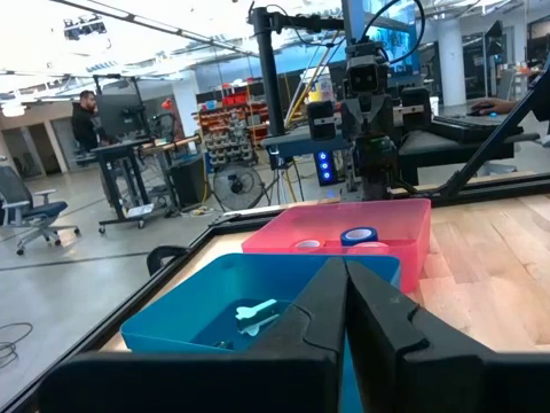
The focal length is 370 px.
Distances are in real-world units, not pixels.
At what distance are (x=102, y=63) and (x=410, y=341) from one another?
15.715ft

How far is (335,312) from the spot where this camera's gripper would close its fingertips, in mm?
38

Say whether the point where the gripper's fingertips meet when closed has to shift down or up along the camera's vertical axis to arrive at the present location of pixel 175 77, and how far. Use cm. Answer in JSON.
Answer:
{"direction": "up", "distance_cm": 139.3}

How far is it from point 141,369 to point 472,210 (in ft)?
1.762

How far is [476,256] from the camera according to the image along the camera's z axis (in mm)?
392

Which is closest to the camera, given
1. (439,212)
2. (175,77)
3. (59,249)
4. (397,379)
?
(397,379)

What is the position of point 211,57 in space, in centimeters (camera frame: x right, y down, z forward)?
(-67.4, -159.8, 409.0)

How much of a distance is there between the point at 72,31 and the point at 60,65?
38.9 centimetres

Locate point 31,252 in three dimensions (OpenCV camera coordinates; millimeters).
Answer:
(-2244, 433, 3640)

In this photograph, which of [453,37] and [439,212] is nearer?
[439,212]

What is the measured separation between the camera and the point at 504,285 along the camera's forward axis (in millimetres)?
335

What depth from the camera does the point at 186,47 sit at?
4.100 meters

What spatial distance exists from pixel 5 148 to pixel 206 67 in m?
2.666

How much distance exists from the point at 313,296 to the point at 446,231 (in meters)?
0.437

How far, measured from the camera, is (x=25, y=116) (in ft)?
14.955

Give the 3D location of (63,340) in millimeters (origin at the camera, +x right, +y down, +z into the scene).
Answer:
(-1136, 723, 2102)

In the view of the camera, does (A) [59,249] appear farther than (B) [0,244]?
No

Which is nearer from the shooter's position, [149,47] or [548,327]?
[548,327]

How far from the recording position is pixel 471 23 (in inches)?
118.38

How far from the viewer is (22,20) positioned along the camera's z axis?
13.106ft

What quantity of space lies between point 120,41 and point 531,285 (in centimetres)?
455.2

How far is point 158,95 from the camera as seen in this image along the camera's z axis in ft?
13.417

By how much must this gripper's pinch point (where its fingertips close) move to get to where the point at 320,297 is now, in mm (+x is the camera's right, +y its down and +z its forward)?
(-11, -1, -30)

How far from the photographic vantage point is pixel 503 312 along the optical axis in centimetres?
30.4

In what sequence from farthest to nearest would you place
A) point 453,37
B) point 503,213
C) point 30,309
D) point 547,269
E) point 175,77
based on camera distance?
point 175,77 → point 453,37 → point 30,309 → point 503,213 → point 547,269

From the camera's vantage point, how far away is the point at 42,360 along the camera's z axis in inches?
77.72

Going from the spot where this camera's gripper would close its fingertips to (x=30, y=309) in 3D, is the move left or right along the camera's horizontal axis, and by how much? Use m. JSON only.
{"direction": "left", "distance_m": 1.630}
